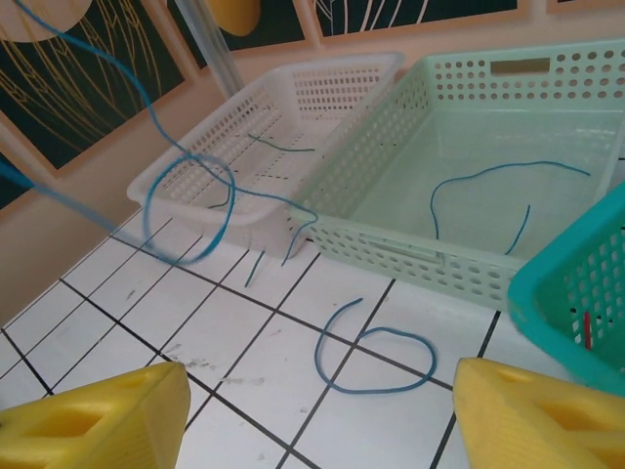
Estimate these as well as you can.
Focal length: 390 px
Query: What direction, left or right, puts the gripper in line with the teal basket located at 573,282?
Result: right
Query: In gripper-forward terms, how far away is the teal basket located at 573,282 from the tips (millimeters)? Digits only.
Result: 127
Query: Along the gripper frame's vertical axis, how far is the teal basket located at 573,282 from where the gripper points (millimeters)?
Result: 54 down
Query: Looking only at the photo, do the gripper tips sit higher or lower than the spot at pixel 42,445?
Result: higher
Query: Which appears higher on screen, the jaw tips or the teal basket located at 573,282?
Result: the teal basket located at 573,282
